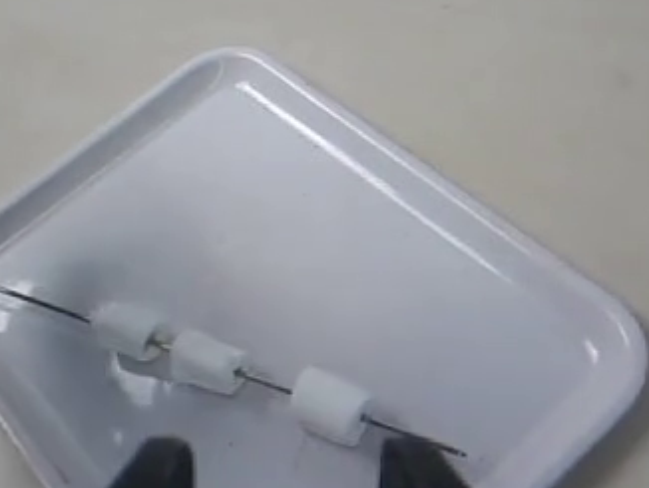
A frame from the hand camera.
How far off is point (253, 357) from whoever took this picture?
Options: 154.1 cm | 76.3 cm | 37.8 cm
37.8 cm
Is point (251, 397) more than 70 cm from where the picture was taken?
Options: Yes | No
No
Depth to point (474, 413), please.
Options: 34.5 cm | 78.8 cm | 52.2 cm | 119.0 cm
34.5 cm
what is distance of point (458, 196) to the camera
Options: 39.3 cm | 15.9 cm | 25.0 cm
39.3 cm
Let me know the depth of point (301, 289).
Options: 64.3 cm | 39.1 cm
39.1 cm
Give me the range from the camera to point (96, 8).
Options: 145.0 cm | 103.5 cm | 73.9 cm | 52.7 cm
52.7 cm
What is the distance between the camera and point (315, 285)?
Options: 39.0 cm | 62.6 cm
39.0 cm
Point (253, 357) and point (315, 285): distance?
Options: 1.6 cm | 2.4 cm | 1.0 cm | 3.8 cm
3.8 cm
